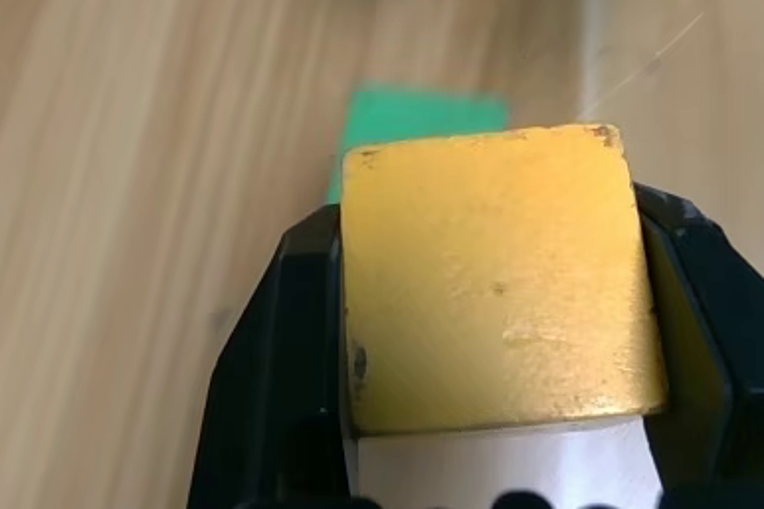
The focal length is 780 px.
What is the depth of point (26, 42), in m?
0.316
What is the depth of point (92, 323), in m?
0.270
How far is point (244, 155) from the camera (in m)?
0.295
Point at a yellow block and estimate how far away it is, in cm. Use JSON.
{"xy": [497, 280], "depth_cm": 11.1}
